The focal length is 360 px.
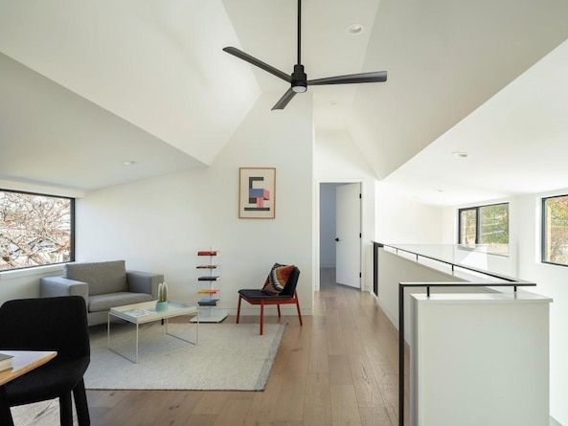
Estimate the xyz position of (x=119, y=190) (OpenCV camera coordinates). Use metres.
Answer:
(-2.34, -0.31, 5.16)

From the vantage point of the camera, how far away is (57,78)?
224cm

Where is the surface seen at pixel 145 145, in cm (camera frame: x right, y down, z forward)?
(-144, -70, 379)

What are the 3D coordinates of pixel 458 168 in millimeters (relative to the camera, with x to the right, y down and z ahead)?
(2188, -553, 4579)

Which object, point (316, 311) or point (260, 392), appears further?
point (316, 311)

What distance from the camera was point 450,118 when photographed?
128 inches

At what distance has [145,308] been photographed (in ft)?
12.2

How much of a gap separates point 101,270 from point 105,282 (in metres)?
0.17

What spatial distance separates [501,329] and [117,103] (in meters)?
2.96

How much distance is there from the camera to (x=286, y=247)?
5.06 meters

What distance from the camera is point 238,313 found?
465 centimetres

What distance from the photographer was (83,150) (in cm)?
351

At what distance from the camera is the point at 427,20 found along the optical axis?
2.49 metres

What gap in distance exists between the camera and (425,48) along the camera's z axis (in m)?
2.76

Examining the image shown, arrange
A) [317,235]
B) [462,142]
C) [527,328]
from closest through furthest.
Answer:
[527,328], [462,142], [317,235]

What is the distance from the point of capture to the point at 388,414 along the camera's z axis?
7.77ft

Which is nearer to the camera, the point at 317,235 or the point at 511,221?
the point at 511,221

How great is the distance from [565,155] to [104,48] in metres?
3.70

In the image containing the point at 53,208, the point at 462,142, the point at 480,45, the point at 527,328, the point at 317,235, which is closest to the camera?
the point at 527,328

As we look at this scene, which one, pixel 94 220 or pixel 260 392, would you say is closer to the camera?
pixel 260 392

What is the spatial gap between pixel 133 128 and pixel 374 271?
434 cm

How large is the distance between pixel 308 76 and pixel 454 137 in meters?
1.83

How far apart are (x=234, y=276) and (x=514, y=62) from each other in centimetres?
398
